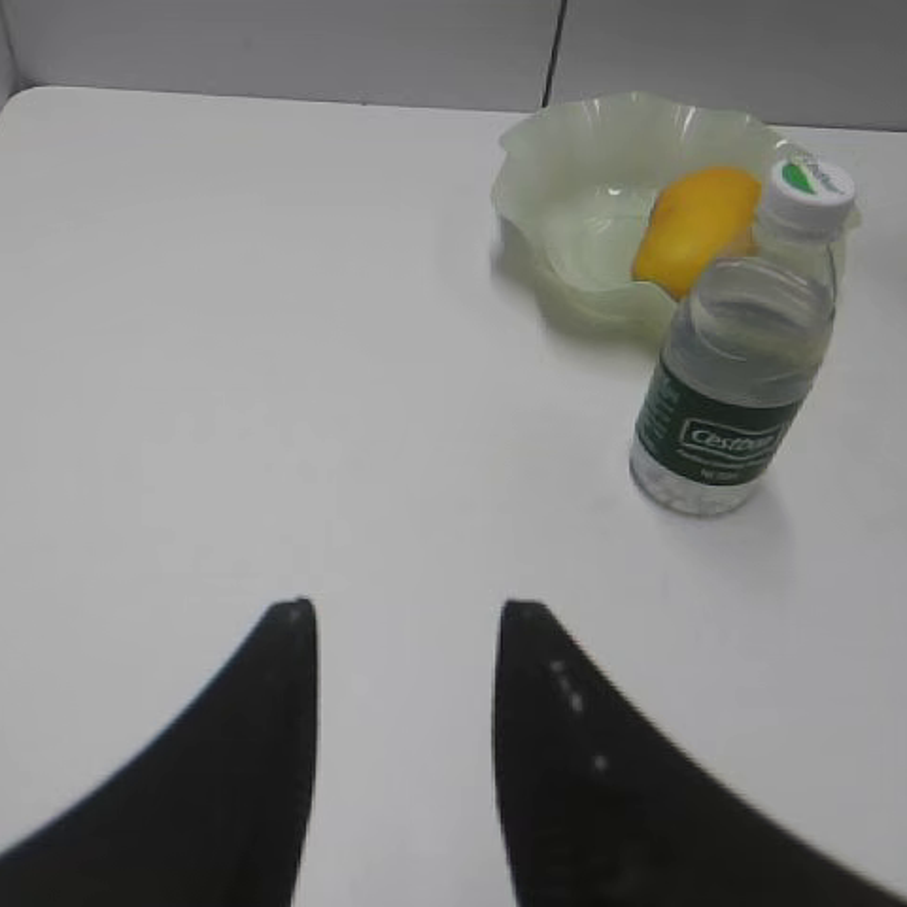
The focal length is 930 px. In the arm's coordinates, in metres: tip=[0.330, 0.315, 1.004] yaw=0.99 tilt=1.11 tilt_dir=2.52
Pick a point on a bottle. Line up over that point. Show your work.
Bottle: at (734, 376)
Where the gripper would land: below the image
Error right in the image: about 0.149 m
Error up in the image: about 0.215 m
Image right, in the arm's axes = (cos(yaw), sin(yaw)) = (cos(0.99), sin(0.99)) = (0.549, 0.836)
Image up, in the arm's axes = (-sin(yaw), cos(yaw)) = (-0.836, 0.549)
Move = error right * image right + error up * image up = 0.149 * (0.549, 0.836) + 0.215 * (-0.836, 0.549) = (-0.098, 0.243) m
New position = tip + move = (0.330, 0.315) + (-0.098, 0.243) = (0.232, 0.558) m
Length of the move = sqrt((-0.098)^2 + 0.243^2) = 0.262 m
Lined up before the move (within 0.02 m)? 0.262 >= 0.02, so no
